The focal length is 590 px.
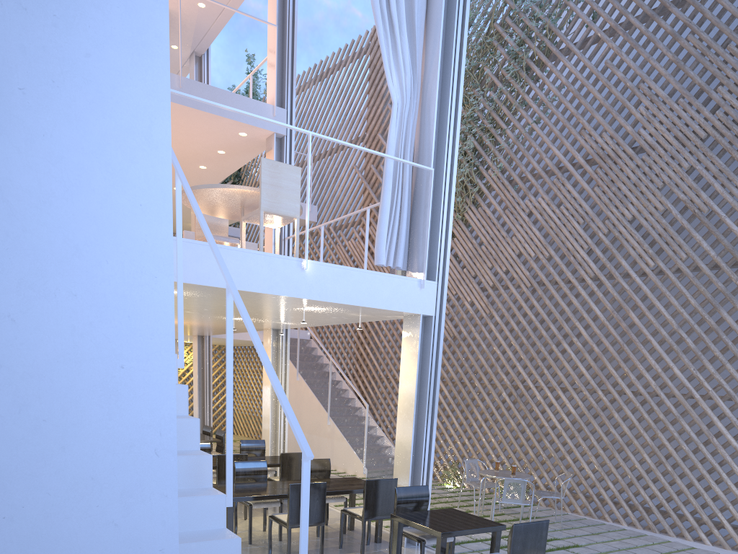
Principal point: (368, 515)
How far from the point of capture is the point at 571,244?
4252 millimetres

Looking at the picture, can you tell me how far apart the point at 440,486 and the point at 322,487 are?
2621 mm

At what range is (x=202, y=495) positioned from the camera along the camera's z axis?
155 cm

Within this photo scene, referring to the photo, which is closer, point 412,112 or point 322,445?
point 412,112

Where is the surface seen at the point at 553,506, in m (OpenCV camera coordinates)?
(1.43, -0.07, 4.57)

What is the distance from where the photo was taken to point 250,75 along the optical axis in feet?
15.4

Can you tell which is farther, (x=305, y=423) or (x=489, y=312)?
(x=305, y=423)

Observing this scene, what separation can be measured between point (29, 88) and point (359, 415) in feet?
18.9

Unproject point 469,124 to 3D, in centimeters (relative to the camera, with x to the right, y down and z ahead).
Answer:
(81, -315, 478)

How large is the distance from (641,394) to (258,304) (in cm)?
267

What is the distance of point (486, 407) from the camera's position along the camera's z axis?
16.6 feet

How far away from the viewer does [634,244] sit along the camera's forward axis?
12.8 feet

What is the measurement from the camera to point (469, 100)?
4.76 metres

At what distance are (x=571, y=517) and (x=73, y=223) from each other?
4.14 m

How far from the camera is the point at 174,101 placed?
3.82 m

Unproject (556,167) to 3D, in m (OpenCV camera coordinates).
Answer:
(1.36, -2.51, 4.28)

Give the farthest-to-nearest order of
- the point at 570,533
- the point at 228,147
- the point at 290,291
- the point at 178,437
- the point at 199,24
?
the point at 199,24
the point at 228,147
the point at 570,533
the point at 290,291
the point at 178,437

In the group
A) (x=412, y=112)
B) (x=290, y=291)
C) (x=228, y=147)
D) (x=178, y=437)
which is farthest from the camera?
(x=228, y=147)

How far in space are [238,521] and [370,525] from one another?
2.92ft

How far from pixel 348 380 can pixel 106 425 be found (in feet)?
16.5

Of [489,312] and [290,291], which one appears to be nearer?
[290,291]

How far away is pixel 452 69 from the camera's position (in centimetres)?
279

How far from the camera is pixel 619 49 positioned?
12.6 feet
